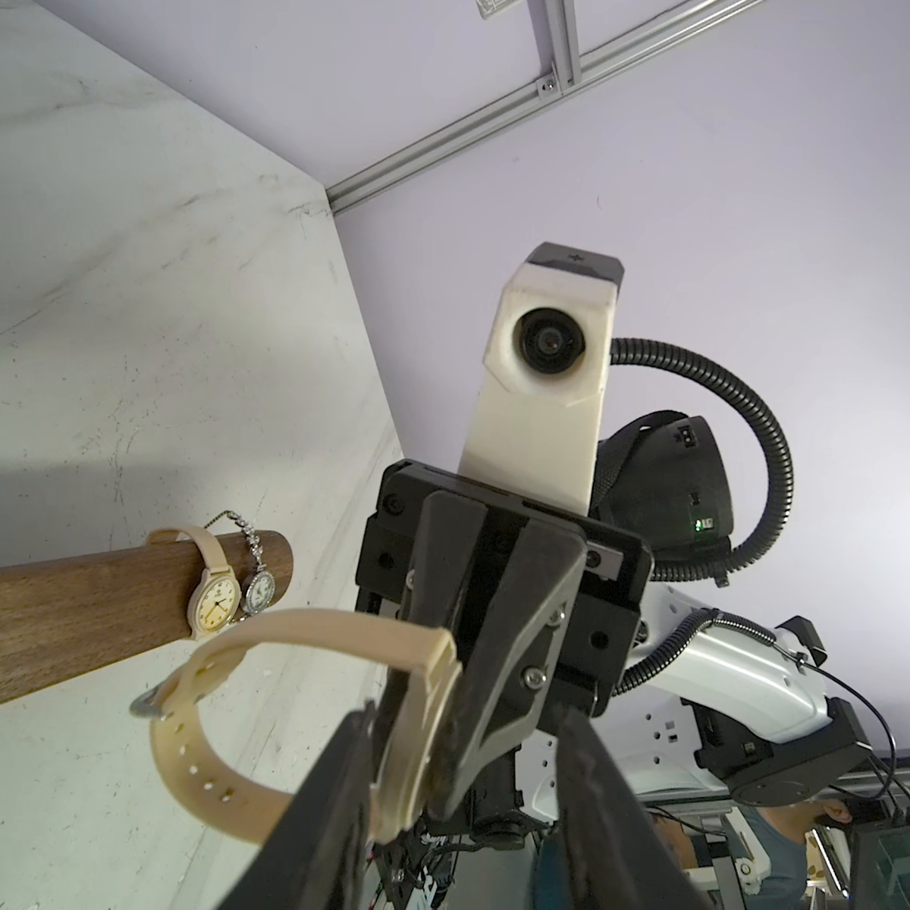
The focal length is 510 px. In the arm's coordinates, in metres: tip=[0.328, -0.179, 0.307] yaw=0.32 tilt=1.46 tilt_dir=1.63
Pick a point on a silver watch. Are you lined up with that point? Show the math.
Silver watch: pixel (258, 589)
Spot straight below the gripper: (412, 748)
Gap right in the picture ≈ 0.113 m, after correcting for the viewing angle (in raw pixels, the point is left of the landing spot)
Gap up in the picture ≈ 0.147 m
Picture right, in the arm's axes = (cos(yaw), sin(yaw)) = (cos(0.32), sin(0.32)) = (0.949, 0.315)
Picture up, in the arm's axes = (-sin(yaw), cos(yaw)) = (-0.315, 0.949)
Move = gap right × picture right + gap up × picture up = 0.113 × (0.949, 0.315) + 0.147 × (-0.315, 0.949) = (0.061, 0.175) m
Goal = tip + move = (0.328, -0.179) + (0.061, 0.175) = (0.389, -0.004) m
Distance to move = √(0.061² + 0.175²) = 0.185 m
Lined up (within 0.02 m)? 0.185 ≥ 0.02, so no
